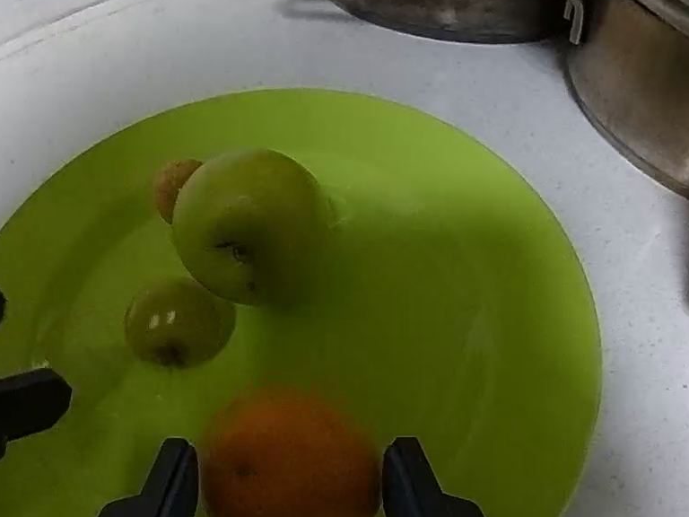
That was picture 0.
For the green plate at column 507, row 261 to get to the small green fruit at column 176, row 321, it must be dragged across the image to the left.
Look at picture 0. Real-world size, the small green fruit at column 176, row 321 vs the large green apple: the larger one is the large green apple.
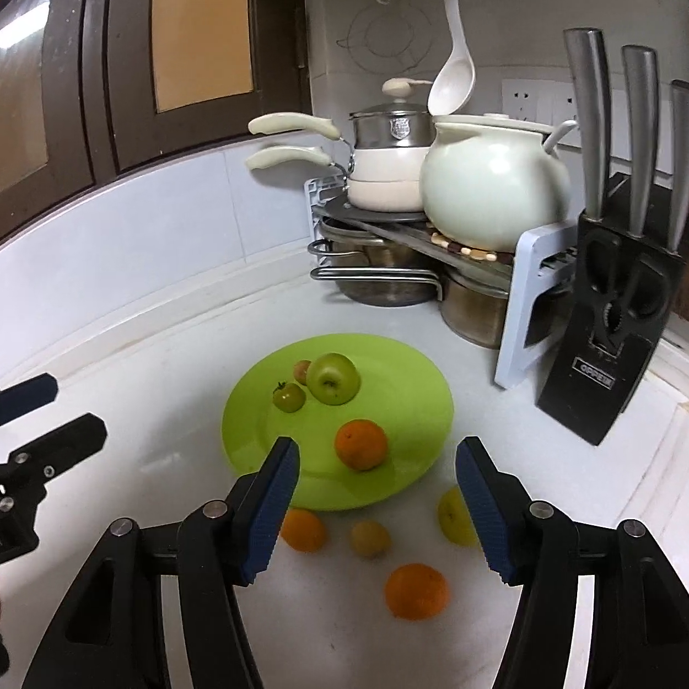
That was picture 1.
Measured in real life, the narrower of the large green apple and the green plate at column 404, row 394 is the large green apple.
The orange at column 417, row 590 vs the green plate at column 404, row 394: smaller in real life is the orange.
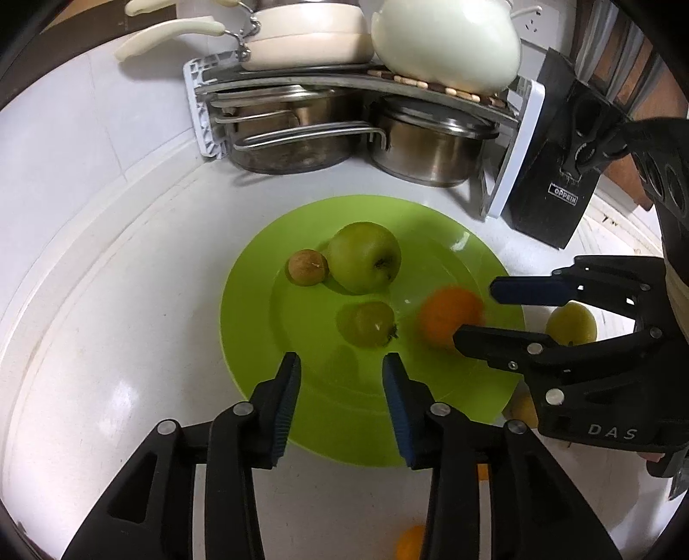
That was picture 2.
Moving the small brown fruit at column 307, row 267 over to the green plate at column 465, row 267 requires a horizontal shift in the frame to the right.
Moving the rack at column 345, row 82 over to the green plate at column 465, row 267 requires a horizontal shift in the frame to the right.
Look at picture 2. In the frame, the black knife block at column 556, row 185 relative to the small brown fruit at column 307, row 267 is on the right.
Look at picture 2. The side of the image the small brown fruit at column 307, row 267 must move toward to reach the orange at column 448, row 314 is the right.
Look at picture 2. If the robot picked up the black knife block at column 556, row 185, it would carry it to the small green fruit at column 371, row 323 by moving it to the left in the frame.
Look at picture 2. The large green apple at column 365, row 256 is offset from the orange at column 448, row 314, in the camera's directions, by 50 millimetres left, 35 millimetres up and 11 millimetres forward.
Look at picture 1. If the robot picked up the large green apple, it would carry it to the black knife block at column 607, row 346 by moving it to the right in the frame.
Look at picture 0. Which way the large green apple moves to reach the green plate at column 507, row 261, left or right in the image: right.
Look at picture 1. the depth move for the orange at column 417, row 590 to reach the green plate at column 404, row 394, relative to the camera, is farther
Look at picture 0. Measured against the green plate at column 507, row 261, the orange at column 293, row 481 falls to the left in the image.
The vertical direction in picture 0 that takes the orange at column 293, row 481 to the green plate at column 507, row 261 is up.
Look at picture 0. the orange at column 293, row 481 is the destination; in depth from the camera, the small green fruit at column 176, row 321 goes closer
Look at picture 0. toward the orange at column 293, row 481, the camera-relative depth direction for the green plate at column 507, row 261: closer
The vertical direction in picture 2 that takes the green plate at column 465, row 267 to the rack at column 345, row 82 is up.
